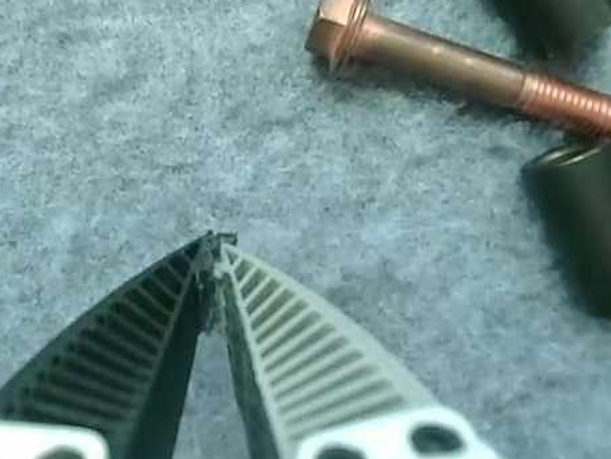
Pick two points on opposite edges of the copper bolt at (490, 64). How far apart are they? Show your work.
Physical size ≈ 6.6 cm
Edge pixels: (313, 18), (610, 95)
Size in pixels = √((610 − 313)² + (95 − 18)²) = 307 px
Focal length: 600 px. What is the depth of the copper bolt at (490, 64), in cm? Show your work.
Distance from the camera = focal length × physical size / size in pixels = 600 × 6.6 / 307 = 12.9 cm
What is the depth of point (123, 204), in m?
0.147
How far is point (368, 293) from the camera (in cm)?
14.1
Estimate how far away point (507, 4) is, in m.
0.133
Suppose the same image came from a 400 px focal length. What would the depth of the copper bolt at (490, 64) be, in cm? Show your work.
Distance from the camera = focal length × physical size / size in pixels = 400 × 6.6 / 307 = 8.6 cm
